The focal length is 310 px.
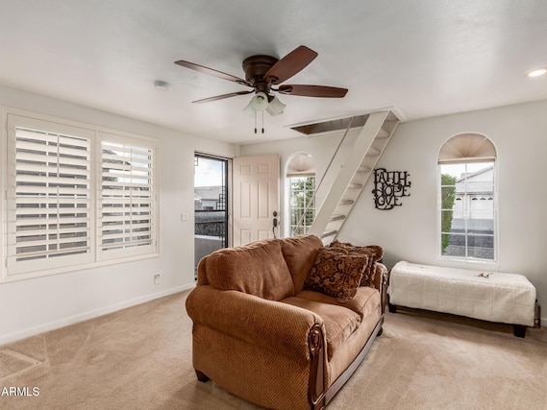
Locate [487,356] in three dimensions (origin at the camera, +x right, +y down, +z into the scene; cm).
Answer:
(184, 130, 260)

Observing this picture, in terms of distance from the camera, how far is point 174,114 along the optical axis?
3.76m

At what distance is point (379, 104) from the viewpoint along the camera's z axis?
3363 millimetres

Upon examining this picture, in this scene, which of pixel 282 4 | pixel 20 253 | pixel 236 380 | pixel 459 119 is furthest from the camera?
pixel 459 119

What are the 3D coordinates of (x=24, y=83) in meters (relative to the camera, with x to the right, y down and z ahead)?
(-2.27, -1.11, 2.84)

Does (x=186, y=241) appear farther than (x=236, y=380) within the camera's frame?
Yes

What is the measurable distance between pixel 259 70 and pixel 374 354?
2.52 m

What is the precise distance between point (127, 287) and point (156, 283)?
42 centimetres

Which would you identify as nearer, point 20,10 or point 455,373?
point 20,10

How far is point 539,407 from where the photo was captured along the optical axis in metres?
1.94

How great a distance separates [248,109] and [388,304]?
2.87 metres

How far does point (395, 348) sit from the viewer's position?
2.77 meters

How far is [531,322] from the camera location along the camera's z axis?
286 centimetres

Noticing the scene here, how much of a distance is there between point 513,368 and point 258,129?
3752 mm

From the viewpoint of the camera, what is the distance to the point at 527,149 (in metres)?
3.33

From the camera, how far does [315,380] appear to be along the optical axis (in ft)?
5.72

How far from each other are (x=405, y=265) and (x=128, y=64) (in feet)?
11.7

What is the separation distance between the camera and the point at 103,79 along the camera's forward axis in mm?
2714

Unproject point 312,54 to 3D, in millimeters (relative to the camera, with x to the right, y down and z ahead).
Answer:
(226, -864, 1753)

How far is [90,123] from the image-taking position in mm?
3528

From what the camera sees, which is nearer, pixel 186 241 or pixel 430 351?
pixel 430 351

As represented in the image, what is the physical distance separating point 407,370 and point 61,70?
370 centimetres

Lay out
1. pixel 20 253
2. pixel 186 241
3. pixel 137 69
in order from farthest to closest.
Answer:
pixel 186 241, pixel 20 253, pixel 137 69
